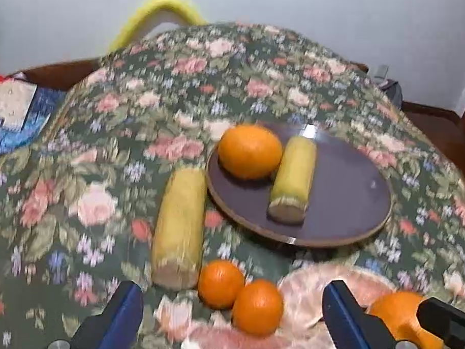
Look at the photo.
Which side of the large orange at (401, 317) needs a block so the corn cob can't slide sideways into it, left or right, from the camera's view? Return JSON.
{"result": "left"}
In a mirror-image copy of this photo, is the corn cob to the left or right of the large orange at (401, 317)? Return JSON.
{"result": "right"}
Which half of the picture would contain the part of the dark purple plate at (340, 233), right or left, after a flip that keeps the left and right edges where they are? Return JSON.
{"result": "right"}
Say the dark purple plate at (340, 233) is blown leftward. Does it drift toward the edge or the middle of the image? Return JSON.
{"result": "the middle"}
